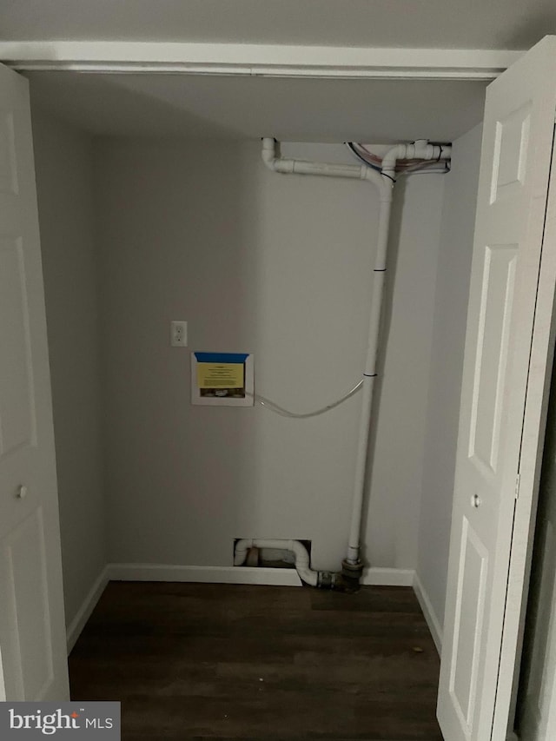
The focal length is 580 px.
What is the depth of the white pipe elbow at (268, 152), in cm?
241.8
